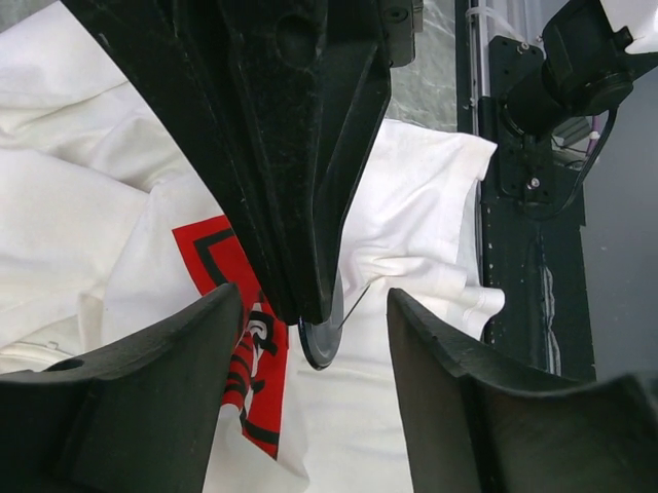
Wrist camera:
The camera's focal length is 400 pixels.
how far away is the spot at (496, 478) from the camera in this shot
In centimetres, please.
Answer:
6.1
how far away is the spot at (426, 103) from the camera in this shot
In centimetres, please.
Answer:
42.3
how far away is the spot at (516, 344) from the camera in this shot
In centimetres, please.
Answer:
38.0
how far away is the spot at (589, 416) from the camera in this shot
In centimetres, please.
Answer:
4.0
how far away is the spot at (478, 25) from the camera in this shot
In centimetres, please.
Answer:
46.9
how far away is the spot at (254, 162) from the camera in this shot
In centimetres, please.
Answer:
8.9
